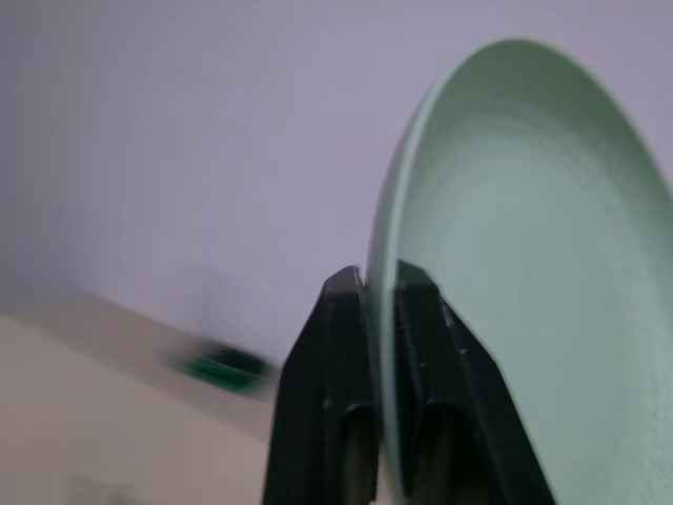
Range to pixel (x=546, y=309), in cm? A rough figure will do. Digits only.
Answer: 14
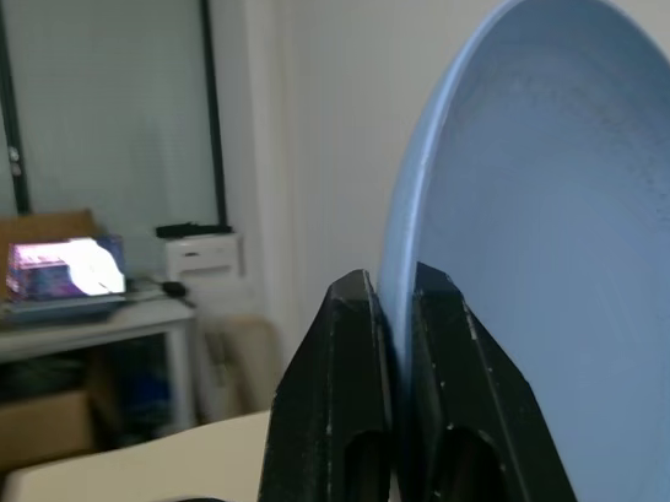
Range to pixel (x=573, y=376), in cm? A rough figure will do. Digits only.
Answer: 15
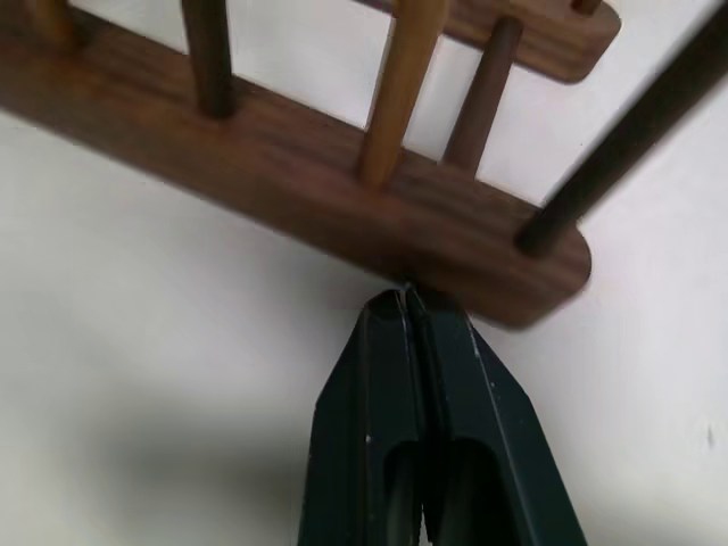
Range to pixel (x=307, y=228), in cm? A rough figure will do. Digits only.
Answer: 10
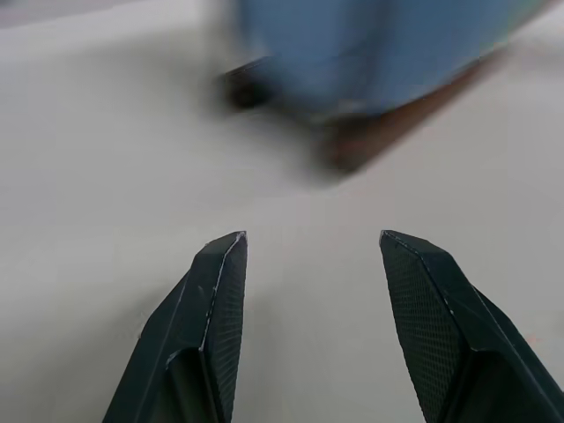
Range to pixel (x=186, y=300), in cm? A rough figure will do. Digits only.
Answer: 7
